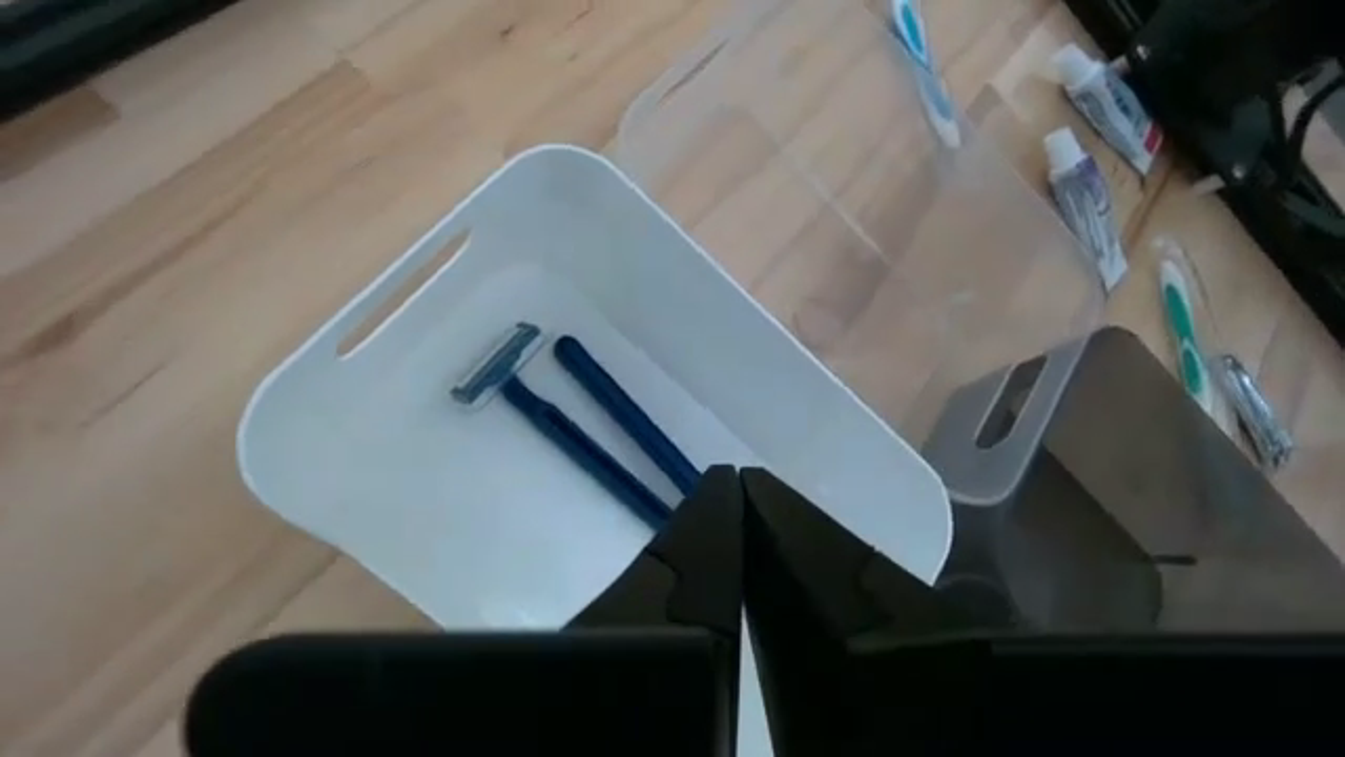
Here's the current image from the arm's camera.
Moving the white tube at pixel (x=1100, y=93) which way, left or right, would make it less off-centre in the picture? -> left
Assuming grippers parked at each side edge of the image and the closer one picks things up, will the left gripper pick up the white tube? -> no
